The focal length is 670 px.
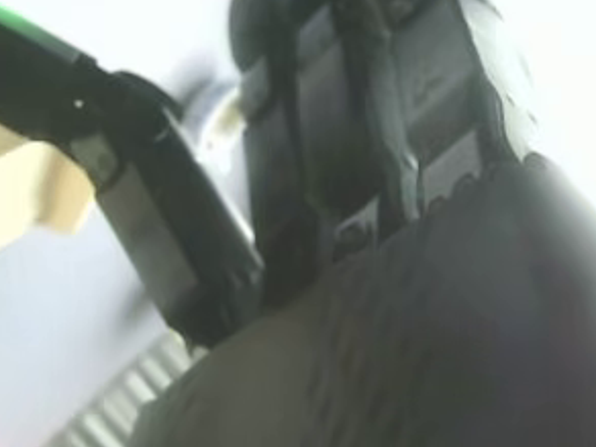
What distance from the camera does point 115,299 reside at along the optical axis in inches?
15.70

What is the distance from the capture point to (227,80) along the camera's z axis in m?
0.334

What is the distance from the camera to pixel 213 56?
1.049 ft

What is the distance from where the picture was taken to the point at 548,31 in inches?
13.26

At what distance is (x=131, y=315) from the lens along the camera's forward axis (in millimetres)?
440

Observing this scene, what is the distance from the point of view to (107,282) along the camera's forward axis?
376 millimetres

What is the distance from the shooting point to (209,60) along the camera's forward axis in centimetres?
32.0
